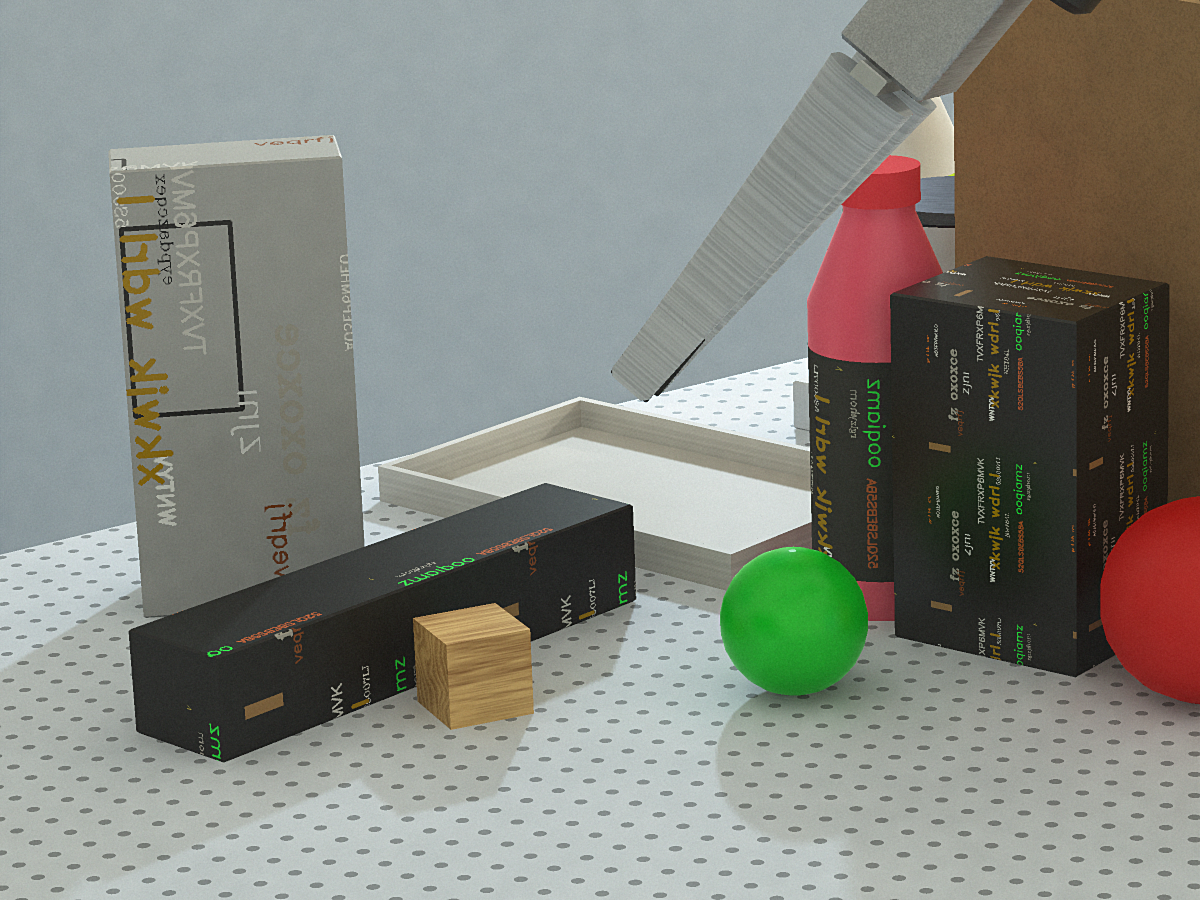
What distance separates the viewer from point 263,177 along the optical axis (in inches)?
53.06

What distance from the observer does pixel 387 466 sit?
1.511m

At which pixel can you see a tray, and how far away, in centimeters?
(636, 460), 154.6 centimeters

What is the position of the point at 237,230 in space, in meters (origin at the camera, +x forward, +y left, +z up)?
(1.352, 0.131, 0.079)

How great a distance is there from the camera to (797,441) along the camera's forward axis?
1.573 meters

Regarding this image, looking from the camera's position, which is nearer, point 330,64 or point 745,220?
point 745,220

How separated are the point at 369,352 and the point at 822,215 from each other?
2695 mm

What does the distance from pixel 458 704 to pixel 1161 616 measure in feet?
0.781

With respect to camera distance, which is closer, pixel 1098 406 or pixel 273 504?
pixel 1098 406

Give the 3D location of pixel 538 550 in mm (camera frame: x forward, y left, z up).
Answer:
(1344, 22, -36)

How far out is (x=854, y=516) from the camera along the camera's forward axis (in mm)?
1349

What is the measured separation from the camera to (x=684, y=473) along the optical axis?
1526 mm

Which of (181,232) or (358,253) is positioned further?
(358,253)

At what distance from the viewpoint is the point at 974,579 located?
1.312m

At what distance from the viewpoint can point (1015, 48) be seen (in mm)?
1385

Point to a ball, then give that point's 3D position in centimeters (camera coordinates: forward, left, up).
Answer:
(794, 621), at (126.1, -6.6, -5.8)

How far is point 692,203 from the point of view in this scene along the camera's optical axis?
379.7 centimetres

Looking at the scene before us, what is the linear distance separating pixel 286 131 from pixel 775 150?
8.787 ft

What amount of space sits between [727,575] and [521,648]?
14.3 centimetres
